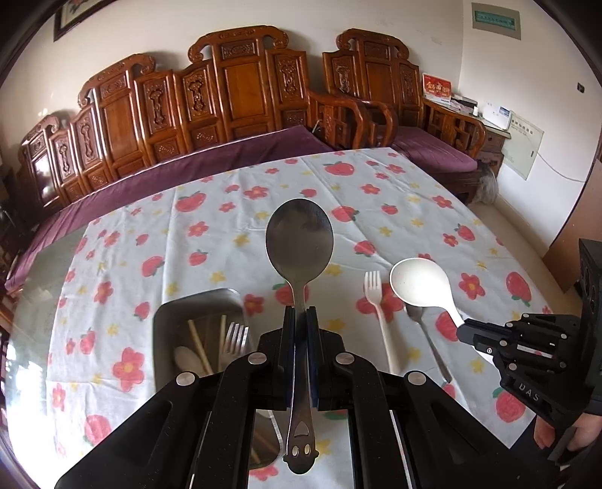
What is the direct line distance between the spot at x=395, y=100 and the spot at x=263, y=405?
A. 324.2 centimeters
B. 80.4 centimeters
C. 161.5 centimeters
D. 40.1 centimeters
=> C
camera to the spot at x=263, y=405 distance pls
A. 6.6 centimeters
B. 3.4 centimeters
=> A
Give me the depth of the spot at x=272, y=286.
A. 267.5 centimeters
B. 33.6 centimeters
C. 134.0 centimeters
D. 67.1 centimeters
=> B
